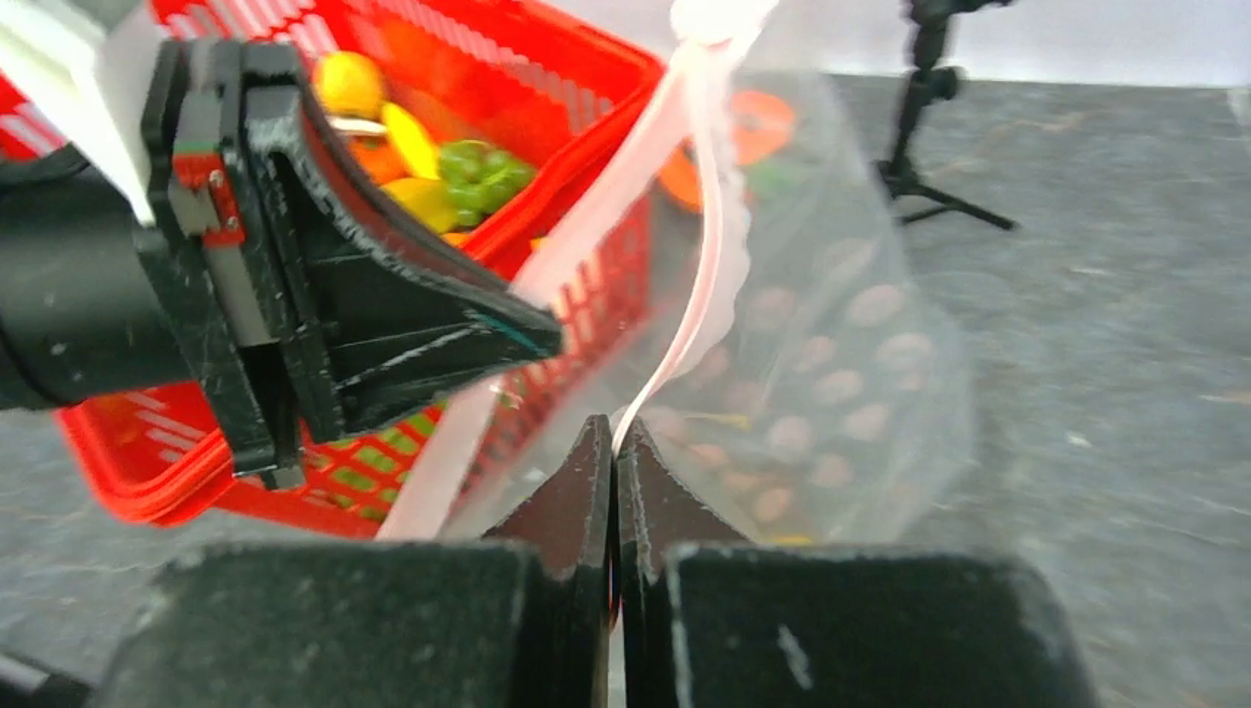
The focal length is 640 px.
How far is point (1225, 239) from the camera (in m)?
0.492
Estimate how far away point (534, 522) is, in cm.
8.4
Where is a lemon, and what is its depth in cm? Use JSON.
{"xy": [350, 84], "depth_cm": 57.6}
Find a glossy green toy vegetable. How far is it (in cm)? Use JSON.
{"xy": [484, 176], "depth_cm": 50.6}
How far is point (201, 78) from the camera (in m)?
0.141
